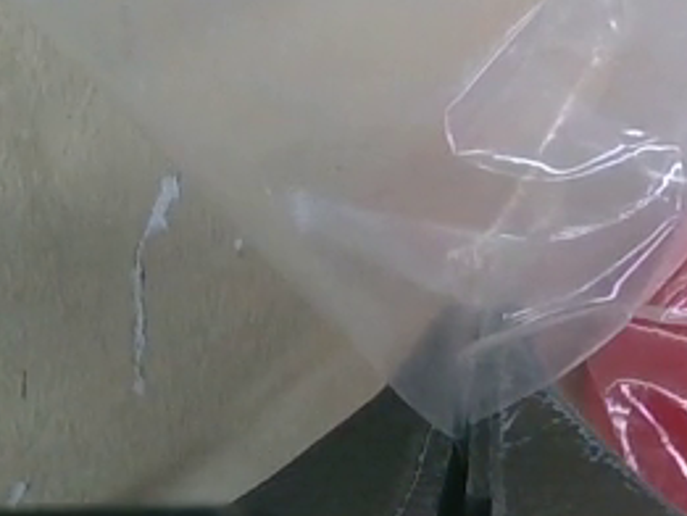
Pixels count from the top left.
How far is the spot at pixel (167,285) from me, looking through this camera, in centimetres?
The depth is 15.1 centimetres.

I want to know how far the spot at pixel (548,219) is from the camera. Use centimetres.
The spot at pixel (548,219) sits about 17.6 centimetres away.

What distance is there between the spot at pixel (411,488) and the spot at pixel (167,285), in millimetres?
roughly 75 millimetres

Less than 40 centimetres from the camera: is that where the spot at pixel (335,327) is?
Yes.

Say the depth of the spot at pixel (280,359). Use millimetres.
162 millimetres.

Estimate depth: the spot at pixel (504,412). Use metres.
Close to 0.101 metres.

